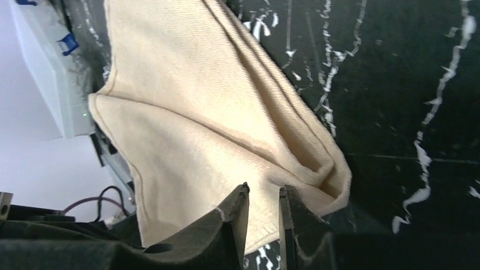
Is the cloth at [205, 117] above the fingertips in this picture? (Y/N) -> Y
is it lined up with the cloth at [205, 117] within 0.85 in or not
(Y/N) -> N
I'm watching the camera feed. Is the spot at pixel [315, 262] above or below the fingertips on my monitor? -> below
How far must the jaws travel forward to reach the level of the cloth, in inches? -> about 3.1 in
